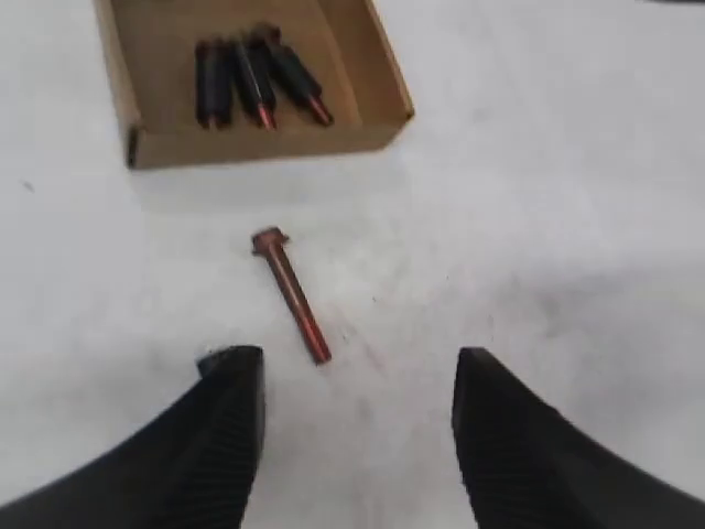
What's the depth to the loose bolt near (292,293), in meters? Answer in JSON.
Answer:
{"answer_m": 0.274}
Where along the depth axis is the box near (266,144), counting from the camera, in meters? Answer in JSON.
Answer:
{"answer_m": 0.295}
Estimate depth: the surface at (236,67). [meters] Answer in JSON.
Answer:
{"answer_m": 0.320}
